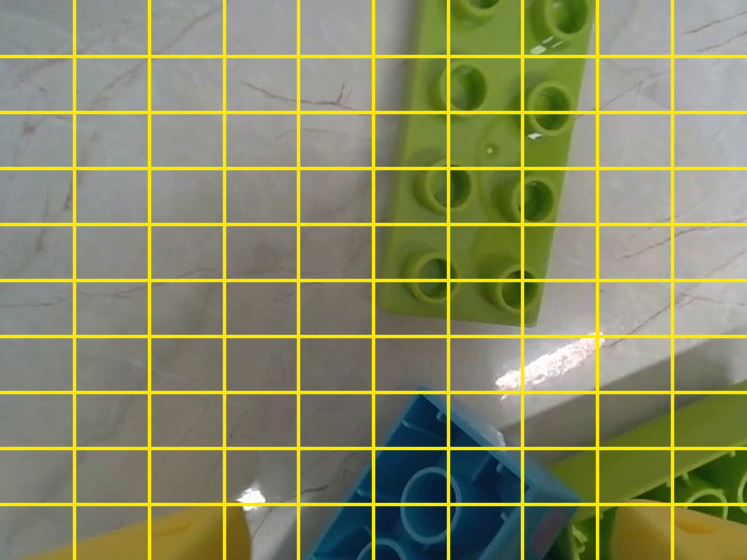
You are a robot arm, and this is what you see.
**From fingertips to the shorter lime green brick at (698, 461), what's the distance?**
0.057 m.

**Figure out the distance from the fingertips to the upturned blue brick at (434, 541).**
0.003 m.

